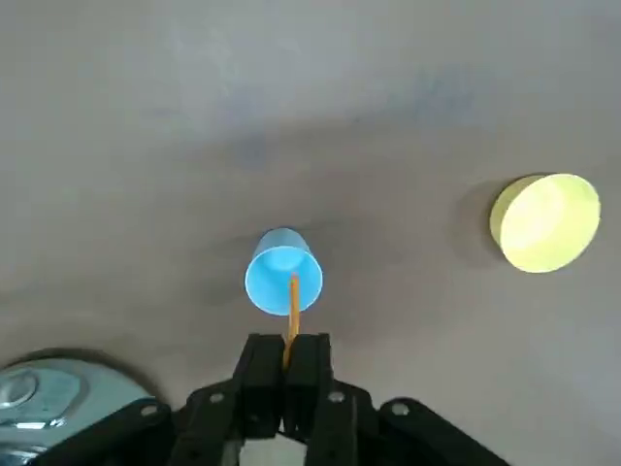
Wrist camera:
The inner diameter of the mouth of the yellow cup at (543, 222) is 11.1 cm.
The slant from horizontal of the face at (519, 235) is 13 deg.
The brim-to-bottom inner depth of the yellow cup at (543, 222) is 4.2 cm.
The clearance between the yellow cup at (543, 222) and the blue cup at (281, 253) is 20.5 cm.
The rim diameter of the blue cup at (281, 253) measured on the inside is 7.0 cm.
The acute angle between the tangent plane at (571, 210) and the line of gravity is 25 deg.
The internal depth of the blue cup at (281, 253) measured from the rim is 7.5 cm.
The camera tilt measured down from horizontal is 69 deg.
